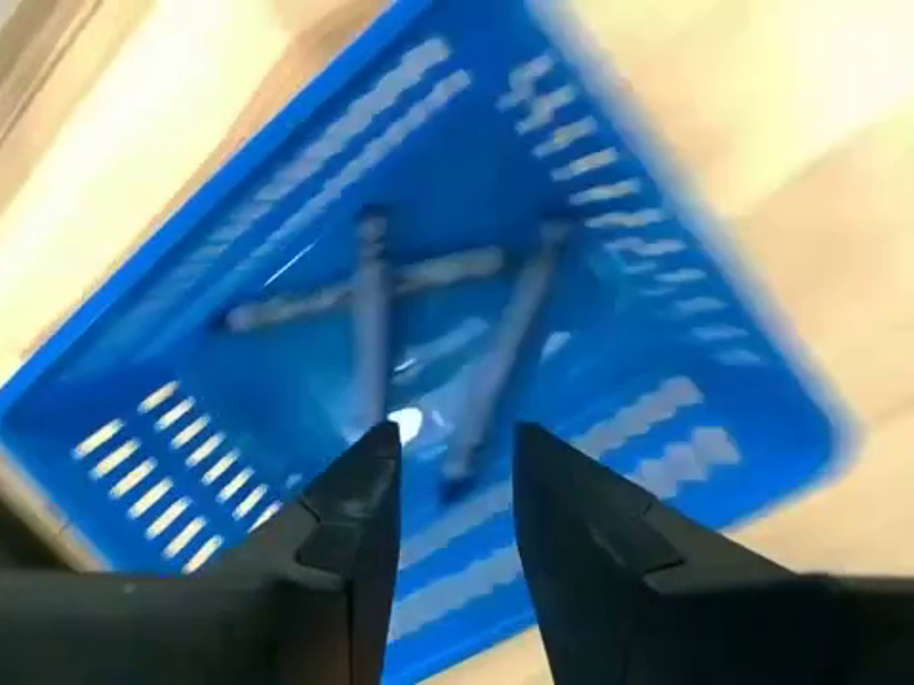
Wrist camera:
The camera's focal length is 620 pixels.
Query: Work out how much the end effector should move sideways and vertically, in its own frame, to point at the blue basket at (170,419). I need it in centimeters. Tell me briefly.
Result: You'd move 8.0 centimetres left and 2.7 centimetres down.
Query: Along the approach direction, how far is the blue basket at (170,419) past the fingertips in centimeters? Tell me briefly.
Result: About 6.8 centimetres along the axis.
